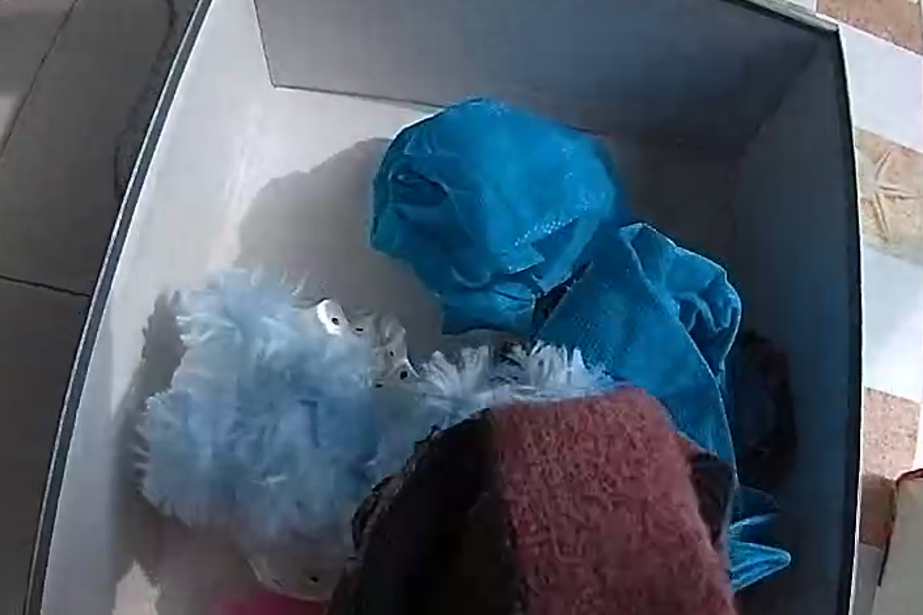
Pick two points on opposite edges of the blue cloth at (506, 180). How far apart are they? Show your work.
True size: about 6.7 cm
Endpoints: (424, 282), (554, 123)
Size in the image = sqrt((554 - 424)^2 + (282 - 123)^2) = 205 px
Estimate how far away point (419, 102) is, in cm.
31.4
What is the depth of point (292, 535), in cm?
20.2
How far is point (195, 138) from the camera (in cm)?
23.5
